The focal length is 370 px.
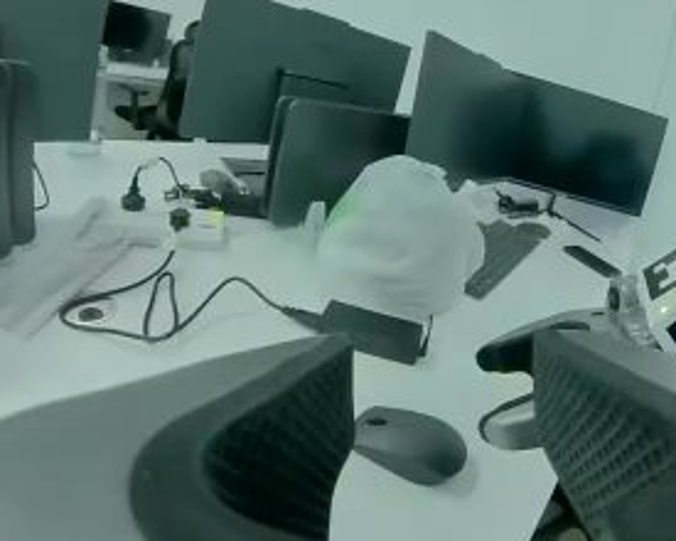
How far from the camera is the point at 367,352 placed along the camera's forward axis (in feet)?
1.573

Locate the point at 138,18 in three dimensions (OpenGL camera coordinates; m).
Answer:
(-1.741, 1.841, -2.523)

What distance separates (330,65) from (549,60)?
927 mm

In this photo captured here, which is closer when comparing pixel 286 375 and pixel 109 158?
pixel 286 375

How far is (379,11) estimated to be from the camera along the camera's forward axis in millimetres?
1627

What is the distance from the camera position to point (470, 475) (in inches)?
13.26

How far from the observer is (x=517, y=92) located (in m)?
0.891

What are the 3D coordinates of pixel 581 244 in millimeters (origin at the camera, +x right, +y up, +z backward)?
(709, 41, -955)

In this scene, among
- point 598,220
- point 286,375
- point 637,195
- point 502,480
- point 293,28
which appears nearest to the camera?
point 286,375

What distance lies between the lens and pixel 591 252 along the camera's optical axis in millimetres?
887

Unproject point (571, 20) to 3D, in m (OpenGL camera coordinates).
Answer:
(0.845, 0.910, -0.975)

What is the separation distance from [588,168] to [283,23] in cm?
100.2

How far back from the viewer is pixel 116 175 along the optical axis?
792 millimetres

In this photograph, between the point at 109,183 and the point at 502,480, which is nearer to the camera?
the point at 502,480

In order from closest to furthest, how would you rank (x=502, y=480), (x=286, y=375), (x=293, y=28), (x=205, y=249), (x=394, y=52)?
(x=286, y=375)
(x=502, y=480)
(x=205, y=249)
(x=293, y=28)
(x=394, y=52)

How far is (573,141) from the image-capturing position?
95.6cm

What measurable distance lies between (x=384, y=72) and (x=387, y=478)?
0.863 metres

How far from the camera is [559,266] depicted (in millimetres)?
800

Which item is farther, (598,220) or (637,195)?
(598,220)

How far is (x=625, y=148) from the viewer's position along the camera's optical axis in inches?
35.43

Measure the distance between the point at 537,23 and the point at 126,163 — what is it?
1473 millimetres

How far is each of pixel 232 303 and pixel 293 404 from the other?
442 millimetres

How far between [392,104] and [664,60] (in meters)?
0.987
